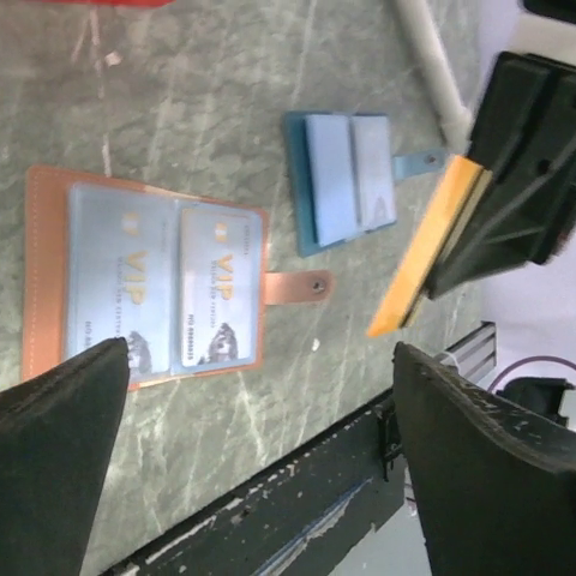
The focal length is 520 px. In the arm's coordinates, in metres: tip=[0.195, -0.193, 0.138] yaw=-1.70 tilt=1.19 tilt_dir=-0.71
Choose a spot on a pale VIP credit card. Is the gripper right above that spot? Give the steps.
Pale VIP credit card: pixel (121, 294)
Spot straight below the gripper: (31, 328)
Error right in the picture ≈ 0.040 m
Error up in the picture ≈ 0.015 m
Picture right, in the arm's axes = (cos(yaw), sin(yaw)) = (cos(-1.70), sin(-1.70)) = (-0.129, -0.992)
Picture up, in the arm's axes = (-sin(yaw), cos(yaw)) = (0.992, -0.129)
Move = error right × picture right + error up × picture up = 0.040 × (-0.129, -0.992) + 0.015 × (0.992, -0.129) = (0.010, -0.042) m
New position = tip + move = (0.195, -0.193) + (0.010, -0.042) = (0.205, -0.235) m
Length of the move = √(0.010² + (-0.042)²) = 0.043 m
Lined up (within 0.02 m)? 0.043 ≥ 0.02, so no
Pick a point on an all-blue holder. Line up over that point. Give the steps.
All-blue holder: pixel (347, 171)
Spot straight below the gripper: (31, 328)
Error right in the picture ≈ 0.246 m
Error up in the picture ≈ 0.113 m
Picture right, in the arm's axes = (cos(yaw), sin(yaw)) = (cos(-1.70), sin(-1.70)) = (-0.129, -0.992)
Picture up, in the arm's axes = (-sin(yaw), cos(yaw)) = (0.992, -0.129)
Move = error right × picture right + error up × picture up = 0.246 × (-0.129, -0.992) + 0.113 × (0.992, -0.129) = (0.080, -0.259) m
New position = tip + move = (0.195, -0.193) + (0.080, -0.259) = (0.275, -0.452) m
Length of the move = √(0.080² + (-0.259)²) = 0.271 m
Already lined up (within 0.02 m)? 0.271 ≥ 0.02, so no
